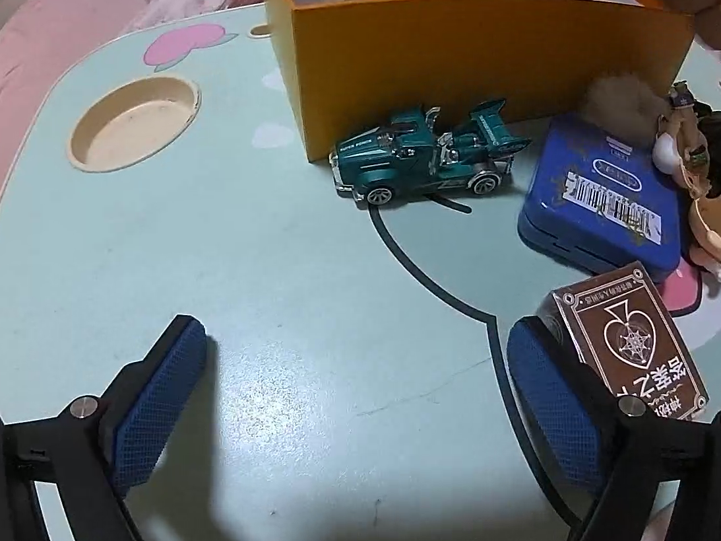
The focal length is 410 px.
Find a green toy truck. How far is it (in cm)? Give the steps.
Pixel: (395, 160)
Edge pixels: (331, 164), (528, 143)
Apparent size = sqrt((528 - 331)**2 + (164 - 143)**2) = 198 px
Physical size ~ 7.4 cm
Depth = focal length * physical size / apparent size = 410 * 7.4 / 198 = 15.3 cm
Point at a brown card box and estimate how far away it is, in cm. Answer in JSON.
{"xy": [619, 324], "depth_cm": 9.4}
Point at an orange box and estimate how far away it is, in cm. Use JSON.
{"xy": [373, 37], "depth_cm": 12.2}
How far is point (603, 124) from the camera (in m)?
0.155
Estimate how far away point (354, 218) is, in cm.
14.7
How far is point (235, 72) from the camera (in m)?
0.210
